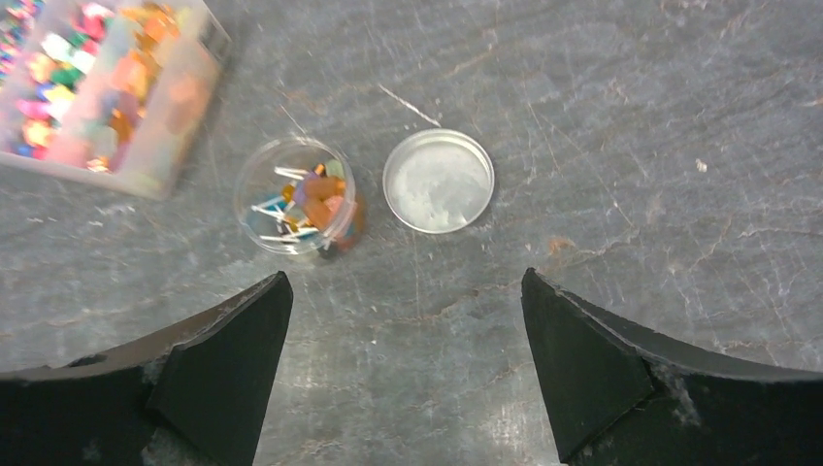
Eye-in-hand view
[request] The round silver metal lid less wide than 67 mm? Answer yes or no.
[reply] No
